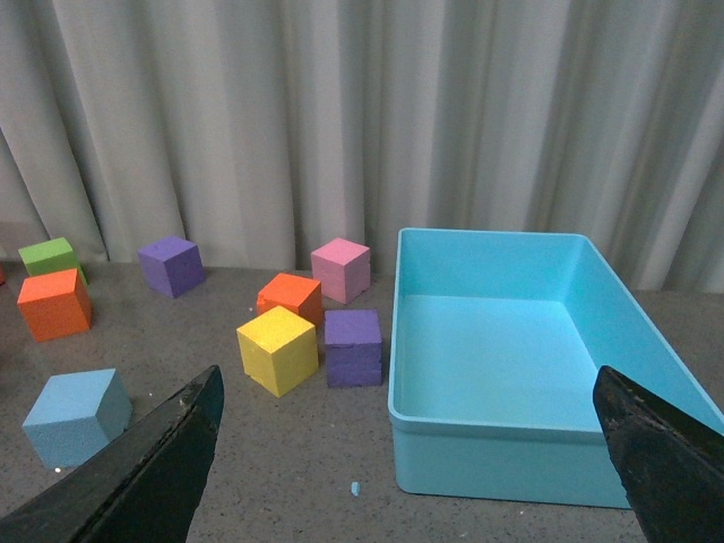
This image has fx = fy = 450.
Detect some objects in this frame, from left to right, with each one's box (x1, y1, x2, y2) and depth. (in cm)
1. orange cube: [17, 268, 92, 342], 54.6 cm
2. green cube: [19, 238, 87, 285], 63.7 cm
3. light blue cube: [23, 369, 131, 468], 37.3 cm
4. purple cube: [138, 236, 205, 298], 62.6 cm
5. yellow cube: [236, 307, 319, 397], 44.4 cm
6. orange cube: [257, 273, 324, 327], 52.9 cm
7. pink cube: [311, 238, 371, 304], 60.2 cm
8. purple cube: [325, 309, 382, 387], 45.4 cm
9. light blue plastic bin: [388, 229, 724, 508], 55.2 cm

